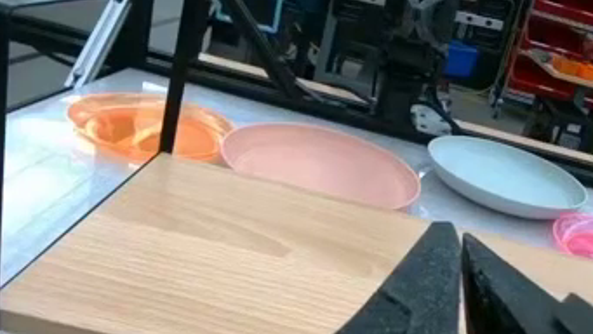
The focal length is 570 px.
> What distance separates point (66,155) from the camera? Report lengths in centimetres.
The depth is 50.9 centimetres.
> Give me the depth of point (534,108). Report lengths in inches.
The camera is 121.0 inches from point (534,108).
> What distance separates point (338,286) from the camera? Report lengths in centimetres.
I'd say 32.5 centimetres.
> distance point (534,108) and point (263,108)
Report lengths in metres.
Approximately 2.748 metres.
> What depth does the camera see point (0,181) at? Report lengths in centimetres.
Point (0,181) sits about 24.0 centimetres away.
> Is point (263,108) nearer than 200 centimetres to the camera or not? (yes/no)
Yes
